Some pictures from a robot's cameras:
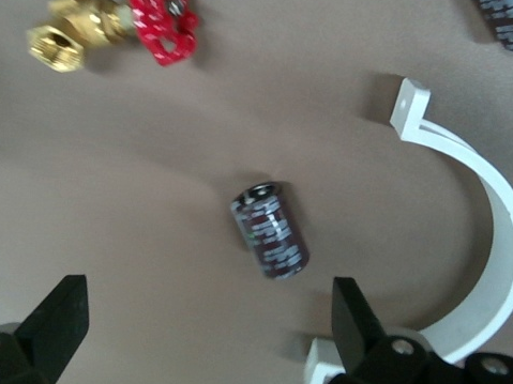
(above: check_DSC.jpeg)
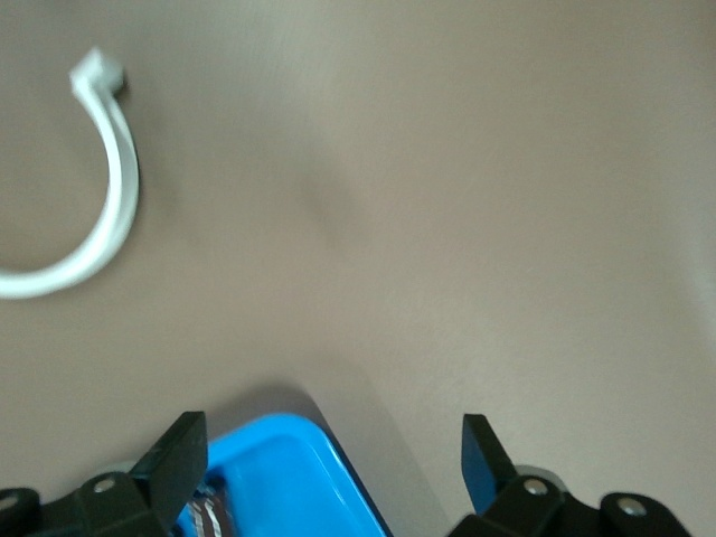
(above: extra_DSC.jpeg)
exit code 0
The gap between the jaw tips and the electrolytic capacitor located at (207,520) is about 21.4 centimetres.
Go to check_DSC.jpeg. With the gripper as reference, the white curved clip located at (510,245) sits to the right.
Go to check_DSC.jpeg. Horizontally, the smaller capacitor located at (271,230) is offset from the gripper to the right.
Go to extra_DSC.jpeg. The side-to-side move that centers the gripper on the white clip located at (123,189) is 14.7 centimetres to the left.
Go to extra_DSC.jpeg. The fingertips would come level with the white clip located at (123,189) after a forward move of 13.0 centimetres.
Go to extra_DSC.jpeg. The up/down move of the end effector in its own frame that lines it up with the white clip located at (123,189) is 10.7 centimetres up.
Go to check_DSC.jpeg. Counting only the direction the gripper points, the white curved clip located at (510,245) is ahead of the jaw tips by 5.3 centimetres.
